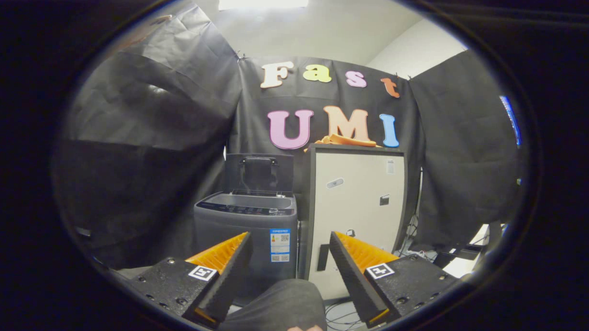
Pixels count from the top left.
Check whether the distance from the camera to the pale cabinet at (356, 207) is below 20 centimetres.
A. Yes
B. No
B. No
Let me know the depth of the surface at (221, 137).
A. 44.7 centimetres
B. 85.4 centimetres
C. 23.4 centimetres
B. 85.4 centimetres
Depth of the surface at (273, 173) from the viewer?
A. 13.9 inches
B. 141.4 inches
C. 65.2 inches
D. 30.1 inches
D. 30.1 inches
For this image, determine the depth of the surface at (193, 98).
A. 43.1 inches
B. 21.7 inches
B. 21.7 inches
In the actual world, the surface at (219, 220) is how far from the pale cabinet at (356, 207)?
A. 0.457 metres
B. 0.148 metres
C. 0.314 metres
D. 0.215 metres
A. 0.457 metres
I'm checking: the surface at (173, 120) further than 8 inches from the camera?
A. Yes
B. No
A. Yes
